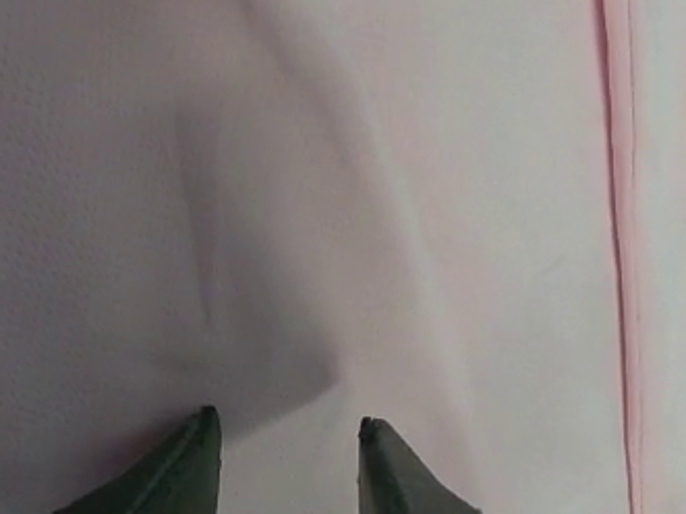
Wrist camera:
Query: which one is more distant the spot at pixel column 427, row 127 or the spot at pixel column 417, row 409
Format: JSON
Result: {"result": "spot at pixel column 417, row 409"}
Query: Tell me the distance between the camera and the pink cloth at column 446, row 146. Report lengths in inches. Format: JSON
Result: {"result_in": 6.4}
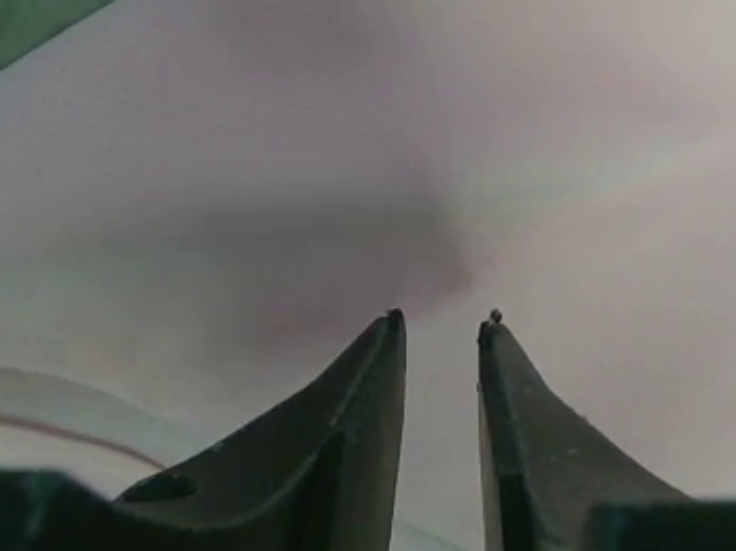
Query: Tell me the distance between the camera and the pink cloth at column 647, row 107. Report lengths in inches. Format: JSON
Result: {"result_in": 5.7}
